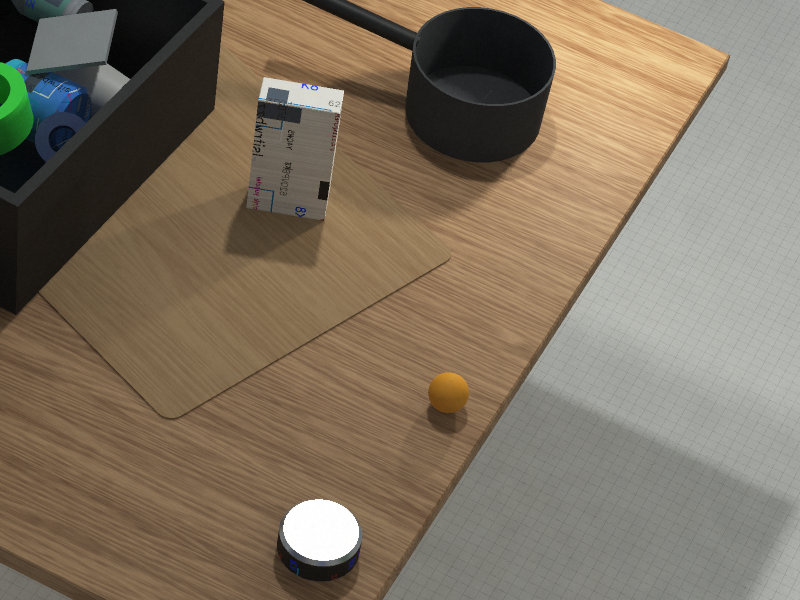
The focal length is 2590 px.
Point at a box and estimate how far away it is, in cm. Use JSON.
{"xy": [294, 148], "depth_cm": 288.5}
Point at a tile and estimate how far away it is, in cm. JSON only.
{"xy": [72, 41], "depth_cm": 292.6}
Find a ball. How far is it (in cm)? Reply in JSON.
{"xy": [448, 392], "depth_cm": 276.8}
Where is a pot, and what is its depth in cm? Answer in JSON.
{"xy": [469, 78], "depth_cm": 315.3}
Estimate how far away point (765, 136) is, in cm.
431.3
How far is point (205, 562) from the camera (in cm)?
263.0
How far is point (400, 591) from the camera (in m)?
3.603
